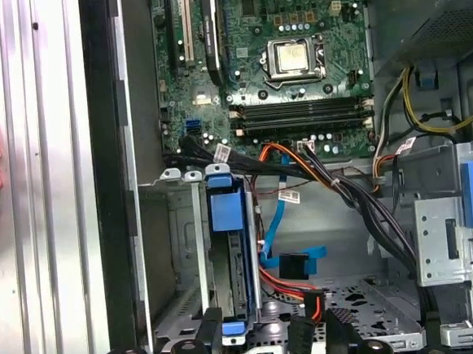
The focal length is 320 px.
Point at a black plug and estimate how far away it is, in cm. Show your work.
Location: (301, 324)
Endpoints: (288, 338), (313, 341)
Apparent size = √((313 - 288)² + (341 - 338)²) = 25 px
True size ≈ 1.6 cm
Distance from the camera = focal length × true size / apparent size = 320 × 1.6 / 25 = 20.5 cm
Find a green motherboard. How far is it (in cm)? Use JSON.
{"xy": [264, 88], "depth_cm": 37.7}
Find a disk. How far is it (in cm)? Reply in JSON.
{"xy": [225, 216], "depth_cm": 23.5}
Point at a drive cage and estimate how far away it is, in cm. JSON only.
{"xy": [228, 246], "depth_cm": 24.1}
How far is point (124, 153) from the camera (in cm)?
22.3
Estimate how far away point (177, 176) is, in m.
0.233
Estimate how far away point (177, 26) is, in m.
0.373
